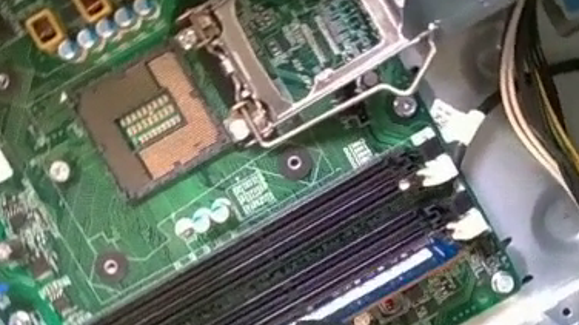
[request] Does the open processor socket measure wider than 90 mm across?
(a) Yes
(b) No
[reply] (b) No
[request] What distance separates the open processor socket from the camera?
(a) 213 mm
(b) 105 mm
[reply] (a) 213 mm
